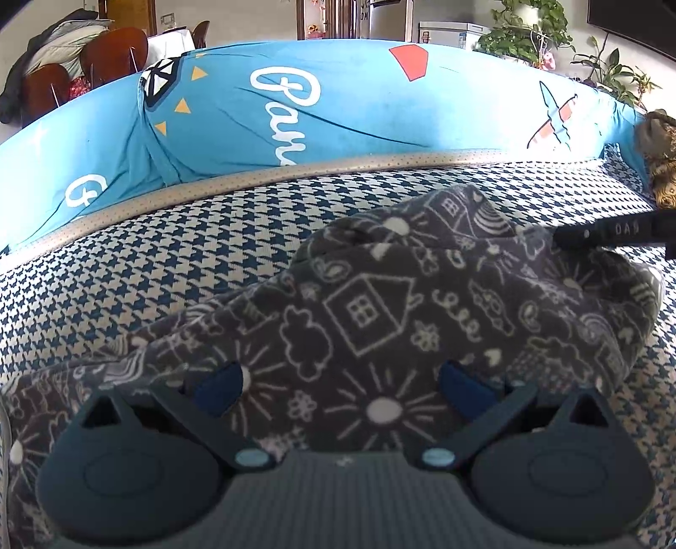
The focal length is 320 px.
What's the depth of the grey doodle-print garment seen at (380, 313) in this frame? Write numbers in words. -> sixteen centimetres
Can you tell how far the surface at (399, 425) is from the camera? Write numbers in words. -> thirteen centimetres
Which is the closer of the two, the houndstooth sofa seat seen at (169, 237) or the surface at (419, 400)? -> the surface at (419, 400)
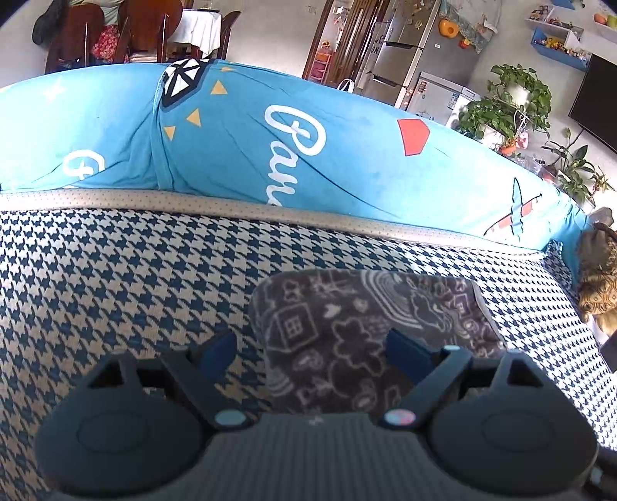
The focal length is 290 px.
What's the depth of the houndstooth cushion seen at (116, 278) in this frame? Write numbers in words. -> twenty-three centimetres
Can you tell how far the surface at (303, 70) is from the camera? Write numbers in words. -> three hundred twenty-two centimetres
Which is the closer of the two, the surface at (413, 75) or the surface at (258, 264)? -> the surface at (258, 264)
